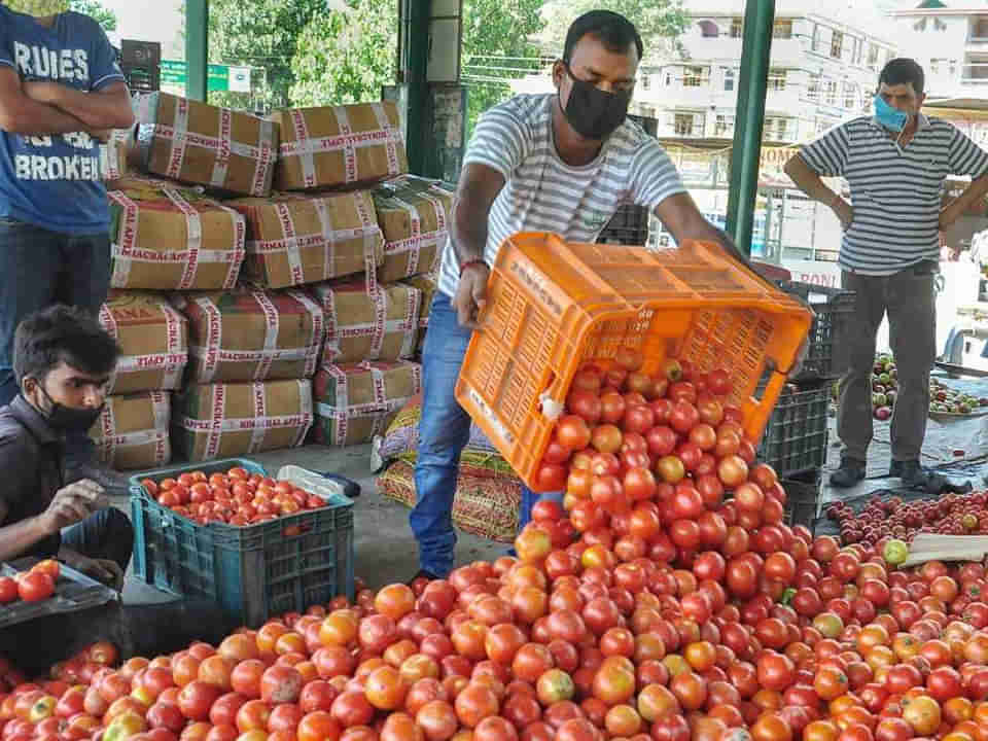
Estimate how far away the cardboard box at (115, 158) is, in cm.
502.0
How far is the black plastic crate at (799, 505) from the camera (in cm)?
402.3
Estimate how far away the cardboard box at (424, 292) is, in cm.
637.1
